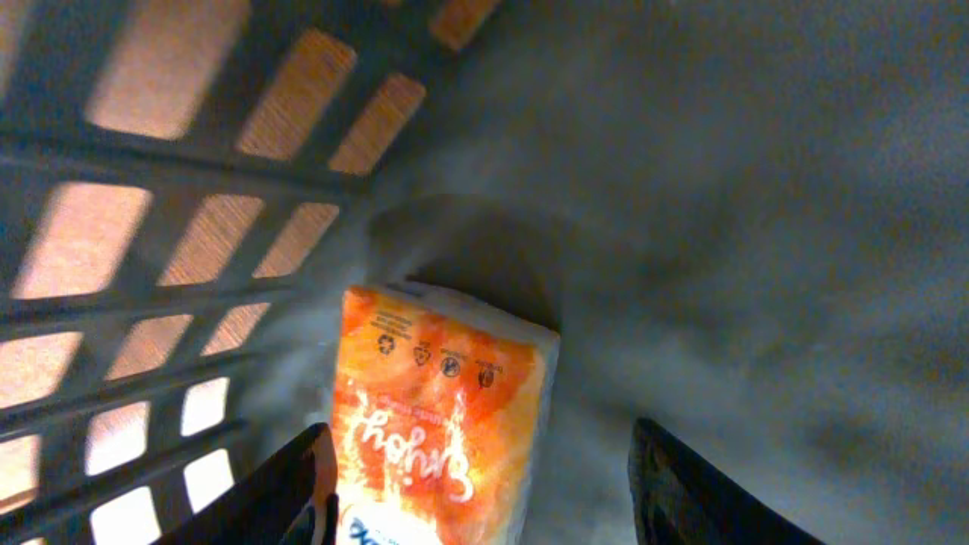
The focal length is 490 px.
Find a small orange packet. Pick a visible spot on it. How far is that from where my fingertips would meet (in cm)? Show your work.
Where the fingertips would meet: at (481, 447), depth ≈ 9.5 cm
Small orange packet: at (445, 364), depth ≈ 11.1 cm
Forward = object depth - fingertip depth = 11.1 - 9.5 = 1.6 cm
Right of the fingertips ≈ -0.8 cm
Down from the fingertips ≈ -1.3 cm
Total distance = sqrt(forward^2 + right^2 + down^2) = sqrt(1.6^2 + (-0.8)^2 + (-1.3)^2) = 2.2 cm
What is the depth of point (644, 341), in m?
0.106
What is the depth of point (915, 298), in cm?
8.7
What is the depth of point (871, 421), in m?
0.091
